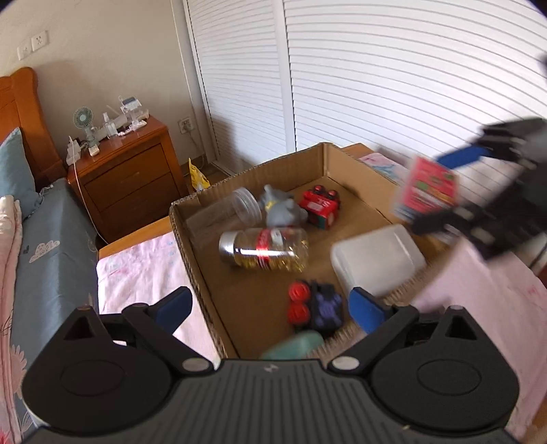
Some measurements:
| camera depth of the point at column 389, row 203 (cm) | 30 |
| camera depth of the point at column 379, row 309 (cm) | 10 |
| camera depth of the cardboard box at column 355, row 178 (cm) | 34 |
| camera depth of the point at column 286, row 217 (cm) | 28 |
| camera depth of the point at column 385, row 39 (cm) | 38 |
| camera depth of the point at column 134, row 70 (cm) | 98 |
